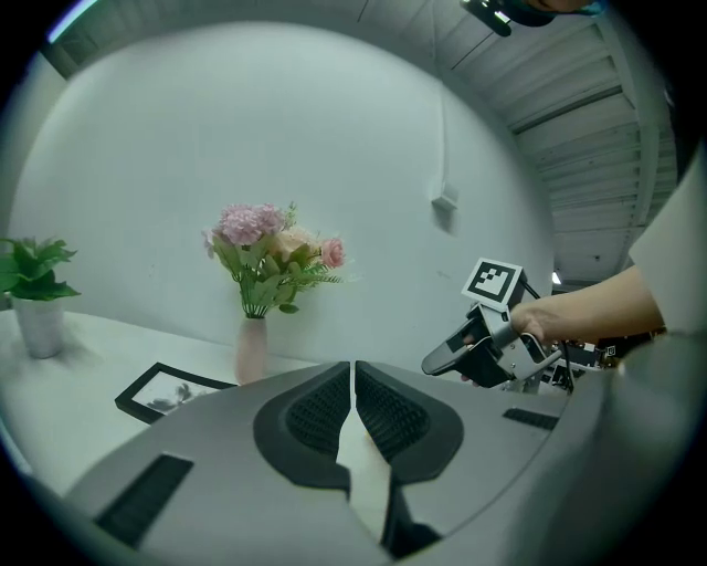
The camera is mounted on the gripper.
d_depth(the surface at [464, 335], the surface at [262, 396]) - 14 centimetres
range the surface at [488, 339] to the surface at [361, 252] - 35 centimetres
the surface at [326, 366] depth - 10 centimetres
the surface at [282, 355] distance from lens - 39 centimetres
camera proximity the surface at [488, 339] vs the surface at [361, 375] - The surface at [361, 375]
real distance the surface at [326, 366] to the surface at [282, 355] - 37 centimetres
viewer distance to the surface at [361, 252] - 45 centimetres
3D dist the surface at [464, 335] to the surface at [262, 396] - 24 centimetres
